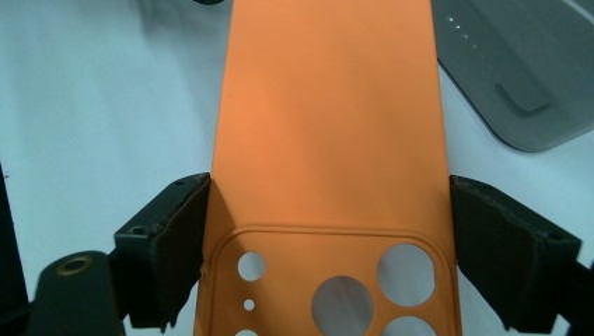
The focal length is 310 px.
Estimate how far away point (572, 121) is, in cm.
15.4
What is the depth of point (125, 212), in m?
0.149
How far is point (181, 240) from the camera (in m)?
0.068
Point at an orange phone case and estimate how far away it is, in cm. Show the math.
Location: (331, 186)
Edge pixels: (212, 168), (446, 168)
Size in the image = 446 - 212 = 234 px
True size ~ 6.5 cm
Distance from the camera = focal length * true size / size in the image = 310 * 6.5 / 234 = 8.6 cm
